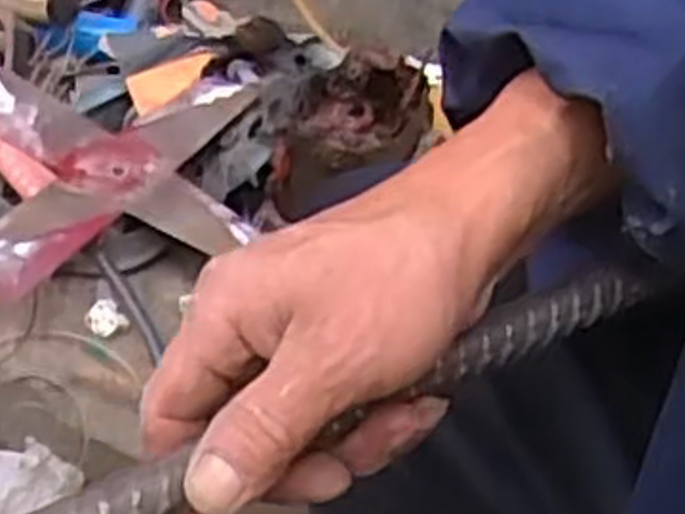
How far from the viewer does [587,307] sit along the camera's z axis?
448 millimetres

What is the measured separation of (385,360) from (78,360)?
27.59 inches

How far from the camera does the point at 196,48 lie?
3.958 feet

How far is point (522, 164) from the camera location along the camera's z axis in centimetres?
39.2

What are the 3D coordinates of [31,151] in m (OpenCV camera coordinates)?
(-0.275, -0.093, 1.073)

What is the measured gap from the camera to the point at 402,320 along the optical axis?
1.216ft

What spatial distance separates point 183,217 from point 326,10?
40.3 centimetres

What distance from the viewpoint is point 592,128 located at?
406 mm

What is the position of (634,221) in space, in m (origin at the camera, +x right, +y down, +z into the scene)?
(0.100, -0.012, 0.425)

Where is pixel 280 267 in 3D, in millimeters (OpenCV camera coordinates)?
(-19, 3, 378)

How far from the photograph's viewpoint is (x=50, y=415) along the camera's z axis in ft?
3.39

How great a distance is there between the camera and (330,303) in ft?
1.21

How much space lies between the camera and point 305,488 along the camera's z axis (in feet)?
1.29

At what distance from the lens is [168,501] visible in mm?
377
